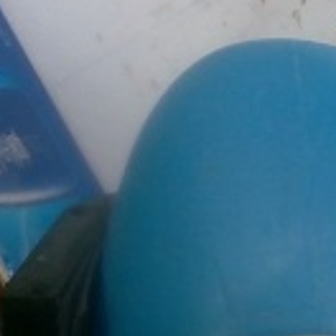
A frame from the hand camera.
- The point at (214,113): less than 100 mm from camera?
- yep
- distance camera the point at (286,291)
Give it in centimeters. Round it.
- 7 cm
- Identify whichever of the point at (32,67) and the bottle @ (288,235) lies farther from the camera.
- the point at (32,67)
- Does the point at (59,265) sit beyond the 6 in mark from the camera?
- nope
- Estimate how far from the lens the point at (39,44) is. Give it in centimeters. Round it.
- 37 cm
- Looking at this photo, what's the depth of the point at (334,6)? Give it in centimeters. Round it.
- 35 cm
